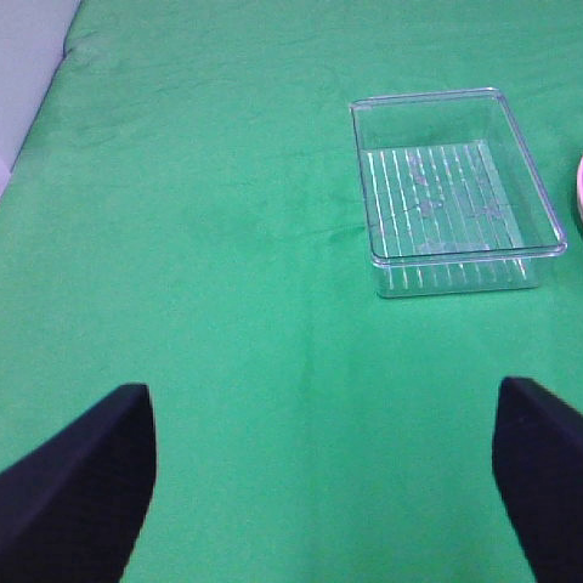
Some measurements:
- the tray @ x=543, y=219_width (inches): 6
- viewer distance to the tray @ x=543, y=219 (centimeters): 44
